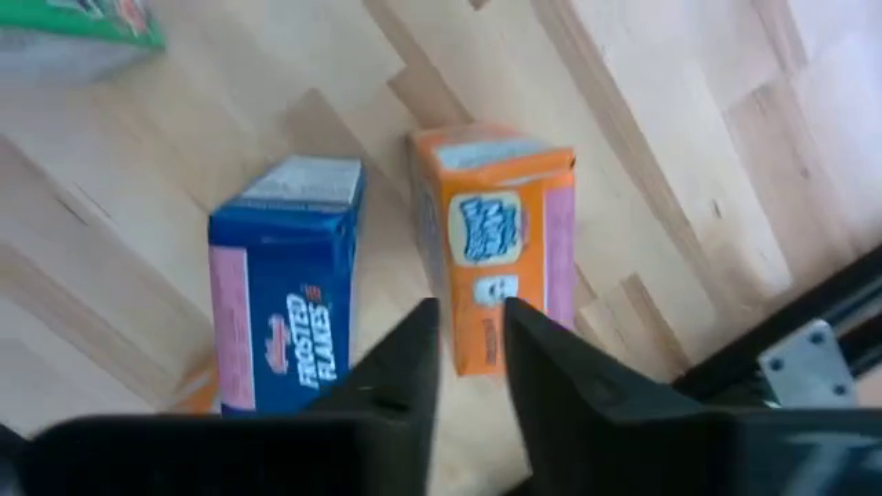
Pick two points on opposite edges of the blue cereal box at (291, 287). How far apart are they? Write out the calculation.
Physical span: about 4.2 cm
Edge pixels: (211, 281), (351, 292)
Apparent span = sqrt((351 - 211)^2 + (292 - 281)^2) = 140 px
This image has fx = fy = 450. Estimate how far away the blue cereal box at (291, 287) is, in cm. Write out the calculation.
Depth = focal length * physical span / apparent span = 450 * 4.2 / 140 = 13.5 cm
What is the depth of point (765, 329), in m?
0.307
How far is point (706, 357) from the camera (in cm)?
31.8
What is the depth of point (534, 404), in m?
0.084
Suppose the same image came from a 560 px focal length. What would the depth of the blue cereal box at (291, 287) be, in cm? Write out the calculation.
Depth = focal length * physical span / apparent span = 560 * 4.2 / 140 = 16.8 cm
